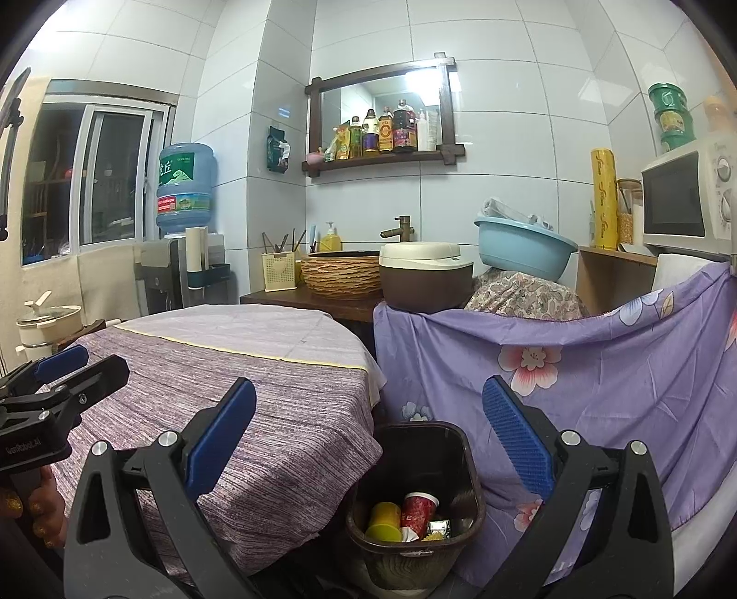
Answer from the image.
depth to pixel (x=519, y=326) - 542 millimeters
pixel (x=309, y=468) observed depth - 273 millimeters
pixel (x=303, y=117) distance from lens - 1256 millimeters
